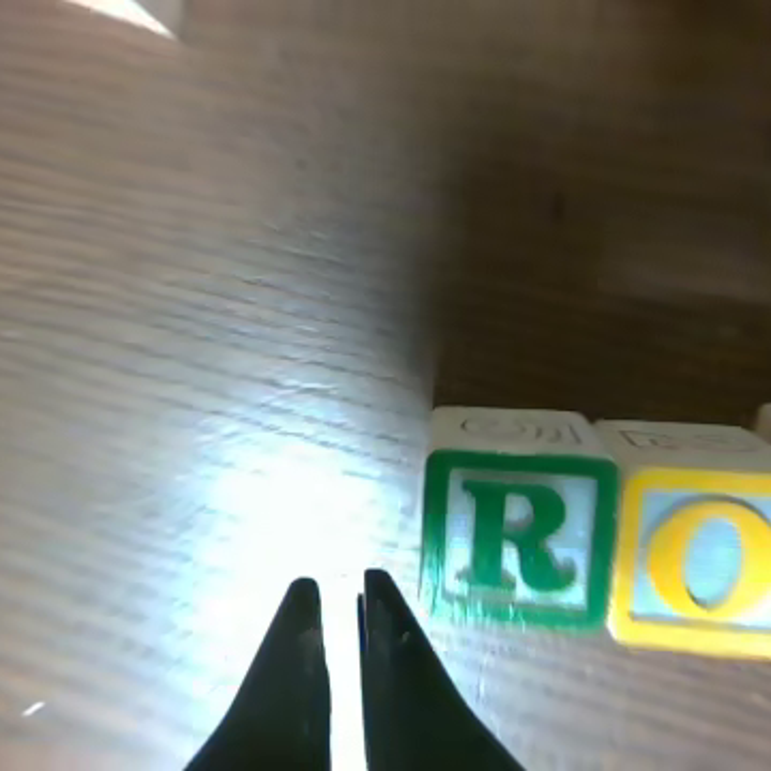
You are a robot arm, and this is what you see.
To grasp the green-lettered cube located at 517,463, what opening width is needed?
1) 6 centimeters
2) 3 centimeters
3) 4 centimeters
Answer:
2
